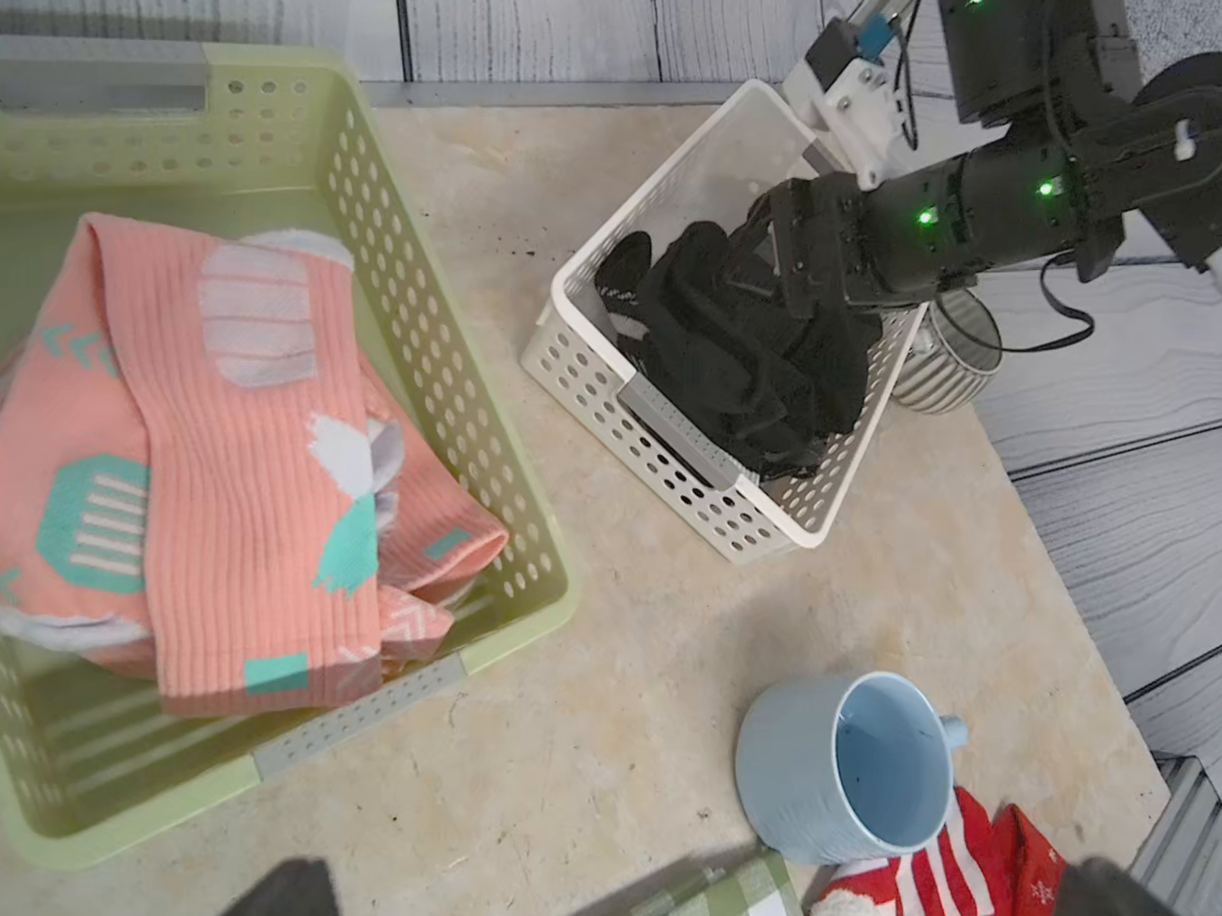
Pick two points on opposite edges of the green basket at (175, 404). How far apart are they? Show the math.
True size ~ 29.2 cm
Endpoints: (35, 38), (309, 754)
Size in pixels = sqrt((309 - 35)**2 + (754 - 38)**2) = 767 px
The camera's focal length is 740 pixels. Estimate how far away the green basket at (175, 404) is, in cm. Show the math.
Distance from the camera = focal length * true size / size in pixels = 740 * 29.2 / 767 = 28.2 cm
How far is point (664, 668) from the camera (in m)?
0.446
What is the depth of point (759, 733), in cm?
43.5
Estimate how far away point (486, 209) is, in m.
0.493
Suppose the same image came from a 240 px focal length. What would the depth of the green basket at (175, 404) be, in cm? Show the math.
Distance from the camera = focal length * true size / size in pixels = 240 * 29.2 / 767 = 9.1 cm
